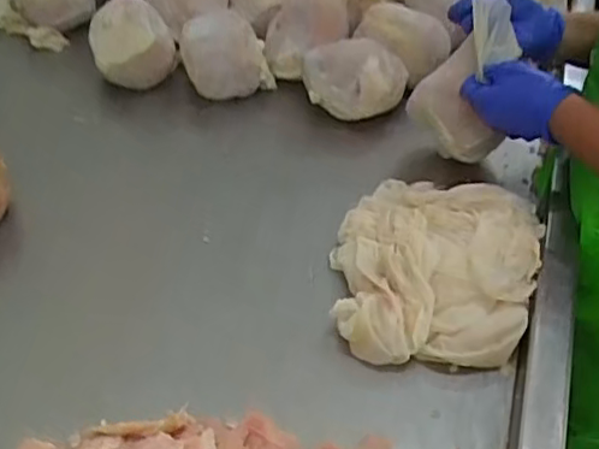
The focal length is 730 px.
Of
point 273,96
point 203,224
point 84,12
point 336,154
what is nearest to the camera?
point 203,224

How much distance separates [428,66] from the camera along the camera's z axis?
108.2 cm

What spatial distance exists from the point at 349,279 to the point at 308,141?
0.947 ft

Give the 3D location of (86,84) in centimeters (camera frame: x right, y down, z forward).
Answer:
(-33.2, -21.6, 116.0)

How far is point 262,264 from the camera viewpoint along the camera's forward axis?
0.875m

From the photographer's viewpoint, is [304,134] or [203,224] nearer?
[203,224]

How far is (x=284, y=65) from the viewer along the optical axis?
44.63 inches

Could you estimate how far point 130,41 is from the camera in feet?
3.530

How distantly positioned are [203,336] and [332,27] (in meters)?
0.574

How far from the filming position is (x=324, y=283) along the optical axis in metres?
0.817

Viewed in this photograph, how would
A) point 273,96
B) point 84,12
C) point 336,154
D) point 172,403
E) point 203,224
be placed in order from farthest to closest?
point 84,12 > point 273,96 > point 336,154 > point 203,224 > point 172,403

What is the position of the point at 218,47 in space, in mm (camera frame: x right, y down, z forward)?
(-118, -257, 1088)

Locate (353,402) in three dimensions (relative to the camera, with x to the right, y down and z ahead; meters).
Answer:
(0.051, 0.170, 0.691)

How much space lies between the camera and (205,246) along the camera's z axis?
0.867 meters

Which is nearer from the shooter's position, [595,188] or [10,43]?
[595,188]

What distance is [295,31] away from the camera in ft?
3.731

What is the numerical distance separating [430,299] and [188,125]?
1.646ft

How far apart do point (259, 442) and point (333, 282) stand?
0.793ft

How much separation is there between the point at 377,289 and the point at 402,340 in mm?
64

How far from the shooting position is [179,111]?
3.603 ft

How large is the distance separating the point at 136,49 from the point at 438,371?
0.657 meters

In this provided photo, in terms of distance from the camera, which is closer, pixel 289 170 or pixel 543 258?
pixel 543 258

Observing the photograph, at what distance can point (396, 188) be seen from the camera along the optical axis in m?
0.891
